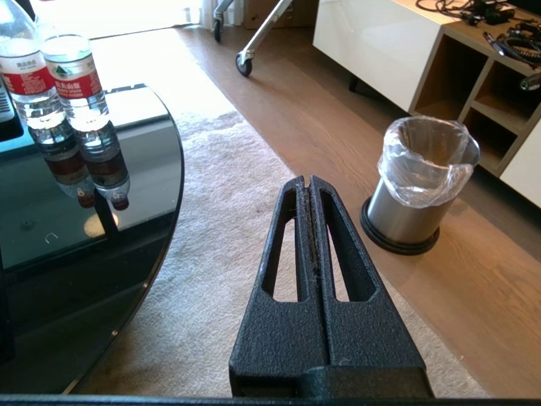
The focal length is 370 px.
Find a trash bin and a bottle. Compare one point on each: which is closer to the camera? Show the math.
Trash bin: at (431, 150), depth ≈ 95.5 cm
Bottle: at (65, 45), depth ≈ 48.9 cm
Compare the depths: 48.9 < 95.5
Closer: bottle
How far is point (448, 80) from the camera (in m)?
1.264
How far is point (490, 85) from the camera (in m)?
1.057
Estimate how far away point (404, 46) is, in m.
1.230
